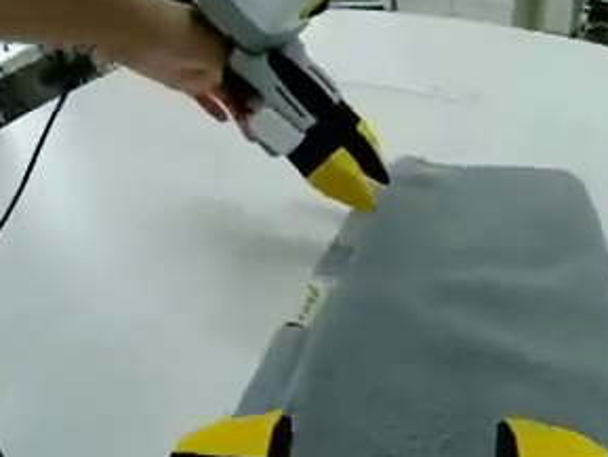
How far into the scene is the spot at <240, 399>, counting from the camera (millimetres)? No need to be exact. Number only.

225

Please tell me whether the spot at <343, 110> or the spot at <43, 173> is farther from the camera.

spot at <43, 173>

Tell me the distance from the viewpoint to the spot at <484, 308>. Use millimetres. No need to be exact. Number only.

242

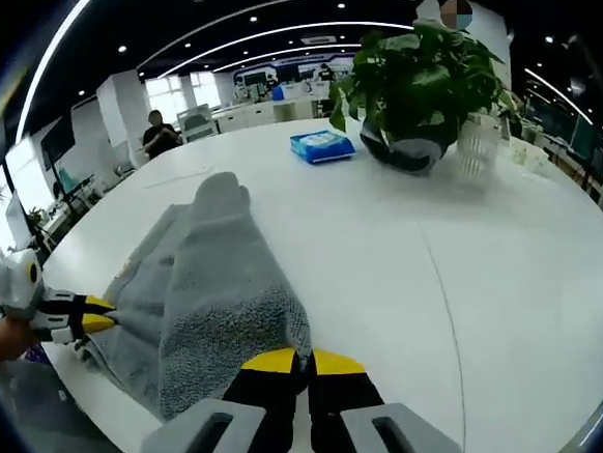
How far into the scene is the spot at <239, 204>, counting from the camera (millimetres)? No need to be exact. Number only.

254

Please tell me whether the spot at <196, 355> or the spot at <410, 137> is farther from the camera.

spot at <410, 137>

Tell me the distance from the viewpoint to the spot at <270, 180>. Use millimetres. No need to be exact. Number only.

414

